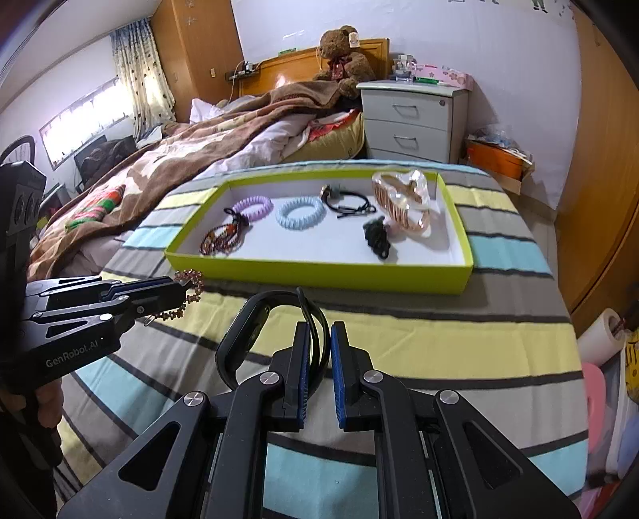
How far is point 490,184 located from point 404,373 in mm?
301

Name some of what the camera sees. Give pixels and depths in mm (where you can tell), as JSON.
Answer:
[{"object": "black fitness band", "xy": [244, 331]}, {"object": "striped bedspread", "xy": [439, 339], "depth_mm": 149}]

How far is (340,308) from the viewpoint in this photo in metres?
0.182

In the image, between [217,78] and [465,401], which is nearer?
[465,401]

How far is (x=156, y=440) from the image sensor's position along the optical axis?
4.5 centimetres

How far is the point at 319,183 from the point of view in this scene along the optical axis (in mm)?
287

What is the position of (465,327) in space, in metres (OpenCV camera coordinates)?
(0.106, 0.043, 0.150)

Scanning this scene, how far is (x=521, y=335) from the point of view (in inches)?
5.21

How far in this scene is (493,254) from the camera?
0.190m

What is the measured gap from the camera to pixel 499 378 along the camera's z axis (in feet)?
0.387

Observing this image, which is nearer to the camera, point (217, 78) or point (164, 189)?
point (164, 189)

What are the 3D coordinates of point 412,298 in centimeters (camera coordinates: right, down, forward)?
(7.2, 2.3, 17.6)

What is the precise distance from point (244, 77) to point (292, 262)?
2.258 m

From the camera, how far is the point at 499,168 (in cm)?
81.2

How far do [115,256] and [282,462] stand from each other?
0.384 metres

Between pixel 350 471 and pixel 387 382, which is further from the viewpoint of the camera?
pixel 350 471

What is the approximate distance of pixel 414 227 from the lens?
21.0 centimetres

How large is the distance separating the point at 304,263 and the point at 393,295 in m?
0.071
